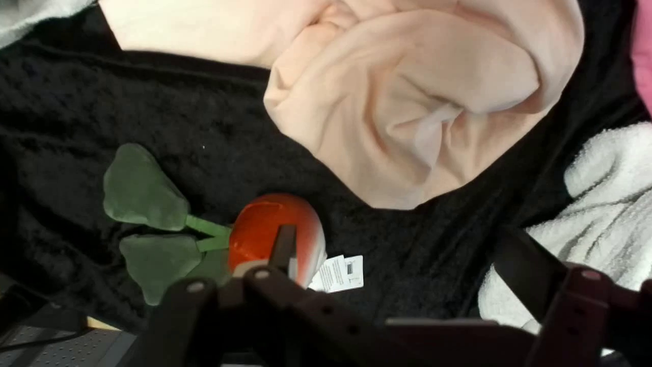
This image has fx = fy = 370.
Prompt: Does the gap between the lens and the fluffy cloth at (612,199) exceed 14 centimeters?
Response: yes

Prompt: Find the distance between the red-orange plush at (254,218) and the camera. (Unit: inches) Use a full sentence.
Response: The red-orange plush at (254,218) lies at roughly 10.5 inches from the camera.

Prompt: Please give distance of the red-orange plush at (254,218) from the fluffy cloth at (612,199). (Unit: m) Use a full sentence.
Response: The direct distance between the red-orange plush at (254,218) and the fluffy cloth at (612,199) works out to 0.279 meters.

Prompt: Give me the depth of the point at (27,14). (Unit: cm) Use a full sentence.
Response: The camera sees the point at (27,14) at a depth of 25.3 centimeters.

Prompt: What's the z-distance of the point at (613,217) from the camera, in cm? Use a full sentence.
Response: Seen from the camera, the point at (613,217) lies at a depth of 29.9 centimeters.

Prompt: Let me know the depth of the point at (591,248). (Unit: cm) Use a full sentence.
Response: Seen from the camera, the point at (591,248) lies at a depth of 30.6 centimeters.

